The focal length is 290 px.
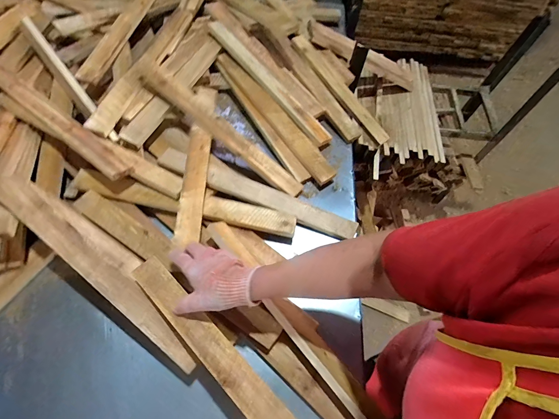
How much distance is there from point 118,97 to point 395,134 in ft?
2.94

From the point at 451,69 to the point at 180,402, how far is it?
265.2 centimetres

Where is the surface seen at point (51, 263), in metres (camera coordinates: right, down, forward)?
(-0.478, 0.114, 0.619)

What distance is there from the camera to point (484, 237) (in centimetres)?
23.1

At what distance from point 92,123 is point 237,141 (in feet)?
1.11

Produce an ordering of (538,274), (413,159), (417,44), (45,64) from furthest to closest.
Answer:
(417,44), (413,159), (45,64), (538,274)

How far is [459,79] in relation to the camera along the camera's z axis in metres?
2.32

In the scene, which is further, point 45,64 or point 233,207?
point 45,64

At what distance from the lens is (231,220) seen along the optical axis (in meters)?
0.64

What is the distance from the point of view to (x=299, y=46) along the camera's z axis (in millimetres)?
914

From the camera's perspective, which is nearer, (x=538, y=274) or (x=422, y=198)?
(x=538, y=274)

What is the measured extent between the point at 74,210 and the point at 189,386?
0.43 meters

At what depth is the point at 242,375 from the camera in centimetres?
45.3

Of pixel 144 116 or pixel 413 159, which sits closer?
pixel 144 116

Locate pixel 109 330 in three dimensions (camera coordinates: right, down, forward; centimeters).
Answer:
(-32.6, 23.2, 56.4)

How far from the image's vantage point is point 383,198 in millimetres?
1586

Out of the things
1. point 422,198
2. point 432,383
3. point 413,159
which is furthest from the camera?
point 422,198

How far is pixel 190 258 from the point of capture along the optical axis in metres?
0.51

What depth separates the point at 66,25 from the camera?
0.86 m

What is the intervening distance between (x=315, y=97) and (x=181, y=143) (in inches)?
16.00

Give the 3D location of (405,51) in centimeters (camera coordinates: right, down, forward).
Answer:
(92.7, -116.5, 217.6)

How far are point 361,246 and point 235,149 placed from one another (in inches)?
17.59

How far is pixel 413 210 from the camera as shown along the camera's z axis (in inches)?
63.46
